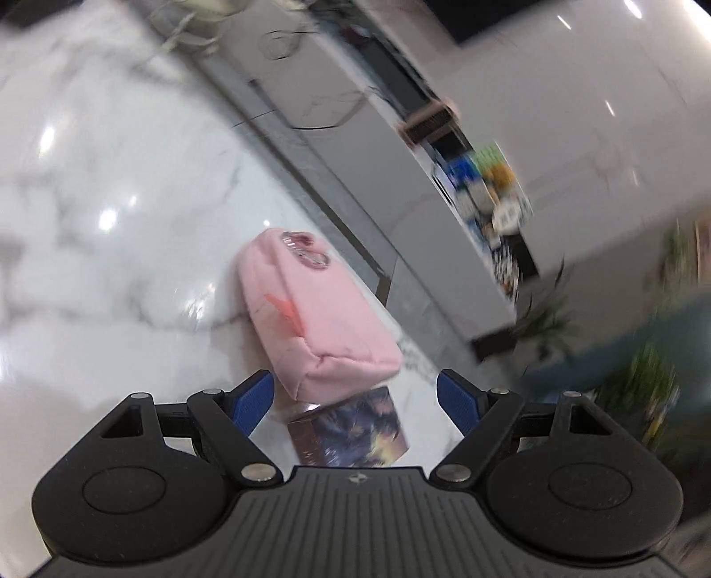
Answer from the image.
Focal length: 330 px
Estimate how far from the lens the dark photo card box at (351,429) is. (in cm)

20.5 cm

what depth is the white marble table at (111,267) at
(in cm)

14.1 cm

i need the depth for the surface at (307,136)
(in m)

1.166 m

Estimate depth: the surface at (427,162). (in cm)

127.7 cm

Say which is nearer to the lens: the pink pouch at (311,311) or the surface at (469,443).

The surface at (469,443)

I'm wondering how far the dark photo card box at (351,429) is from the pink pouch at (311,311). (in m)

0.088 m

